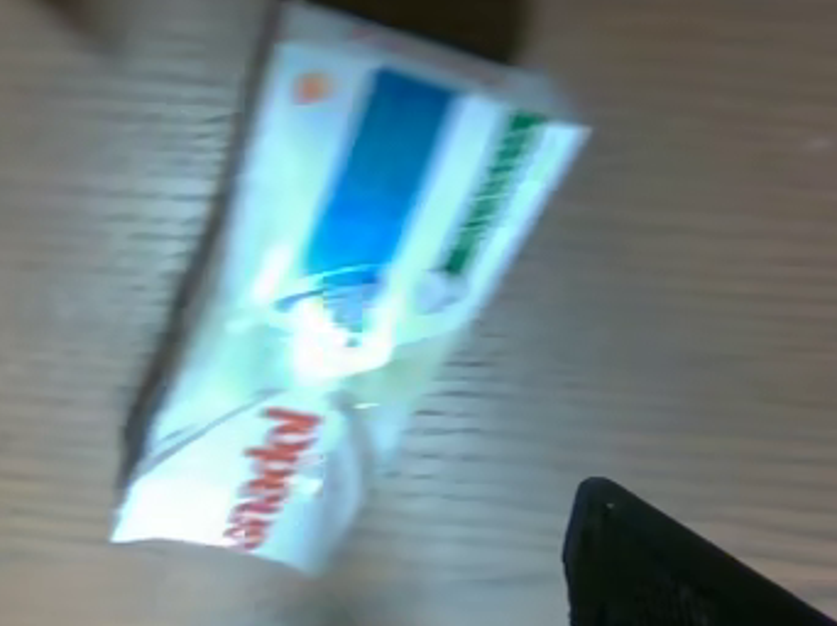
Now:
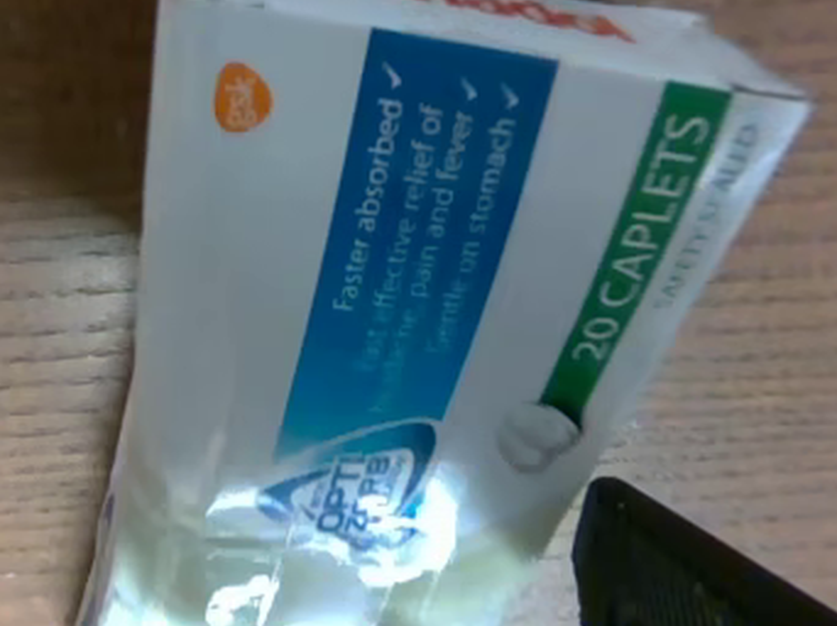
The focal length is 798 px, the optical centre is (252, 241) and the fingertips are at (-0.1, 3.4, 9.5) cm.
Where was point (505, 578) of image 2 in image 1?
[413, 385]
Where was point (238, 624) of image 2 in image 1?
[256, 386]
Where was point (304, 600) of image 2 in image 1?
[295, 376]
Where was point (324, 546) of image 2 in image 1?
[314, 345]
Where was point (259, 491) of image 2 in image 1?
[284, 304]
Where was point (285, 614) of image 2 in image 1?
[283, 384]
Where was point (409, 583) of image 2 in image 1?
[358, 375]
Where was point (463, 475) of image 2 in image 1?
[394, 309]
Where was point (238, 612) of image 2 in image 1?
[258, 377]
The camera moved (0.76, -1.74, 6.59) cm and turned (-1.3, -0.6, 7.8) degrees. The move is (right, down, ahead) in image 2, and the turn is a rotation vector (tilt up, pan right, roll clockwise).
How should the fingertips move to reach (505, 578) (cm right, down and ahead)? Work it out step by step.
In image 1: (413, 385)
Lens distortion: small
With the camera's turn undone = (413, 385) rotated by (1.3, 0.6, -7.8) degrees = (438, 343)
Parallax in y = 343 - 578 = -235 px
Pixels from centre = 343 - 241 = 102 px
Depth = (focal length * move down - pixels from centre * move ahead) / parallax = (798 * (-1.74) - 102 * 6.59) / (-235) = (-1388.52 - 672.18) / (-235) = -2060.7 / (-235) = 8.8 cm
Right of the camera = (x - centre x) * depth / focal length = (505 - 252) * 8.8 / 798 = 2.8 cm
Down from the camera = (y - centre y) * depth / focal length = (578 - 241) * 8.8 / 798 = 3.7 cm
From the fingertips = (right, down, depth) - fingertips = (2.8, 3.7, 8.8) - (-0.1, 3.4, 9.5) = (2.9, 0.3, -0.7) cm
If I closed now, would that point be between the fingertips? maybe
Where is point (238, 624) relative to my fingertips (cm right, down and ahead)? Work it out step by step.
In image 1: (256, 386)
Lens distortion: small
With the camera's turn undone = (256, 386) rotated by (1.3, 0.6, -7.8) degrees = (283, 365)
Parallax in y = 365 - 624 = -259 px
Pixels from centre = 365 - 241 = 124 px
Depth = (focal length * move down - pixels from centre * move ahead) / parallax = (798 * (-1.74) - 124 * 6.59) / (-259) = (-1388.52 - 817.16) / (-259) = -2205.68 / (-259) = 8.5 cm
Right of the camera = (x - centre x) * depth / focal length = (238 - 252) * 8.5 / 798 = -0.1 cm
Down from the camera = (y - centre y) * depth / focal length = (624 - 241) * 8.5 / 798 = 4.1 cm
From the fingertips = (right, down, depth) - fingertips = (-0.1, 4.1, 8.5) - (-0.1, 3.4, 9.5) = (0.0, 0.7, -1.0) cm
If I closed now, would that point be between the fingertips? yes
